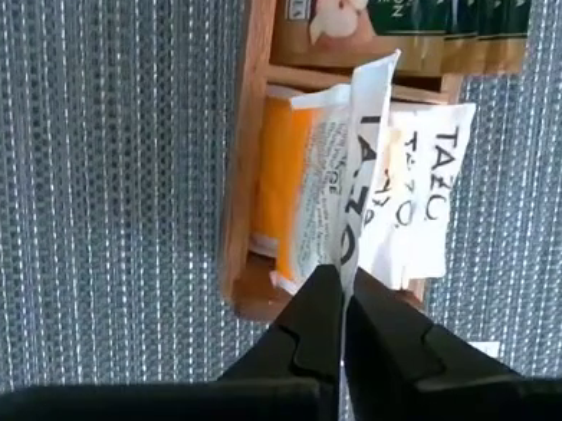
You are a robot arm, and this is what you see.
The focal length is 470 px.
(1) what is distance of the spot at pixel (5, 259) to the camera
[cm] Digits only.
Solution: 20.2
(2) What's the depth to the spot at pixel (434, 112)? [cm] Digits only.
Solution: 15.8
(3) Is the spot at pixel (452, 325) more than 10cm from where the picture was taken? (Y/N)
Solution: Y
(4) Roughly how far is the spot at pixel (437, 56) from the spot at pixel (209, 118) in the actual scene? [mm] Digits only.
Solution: 97
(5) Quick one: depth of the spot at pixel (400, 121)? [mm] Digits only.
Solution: 156
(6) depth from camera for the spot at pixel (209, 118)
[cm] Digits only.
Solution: 20.3
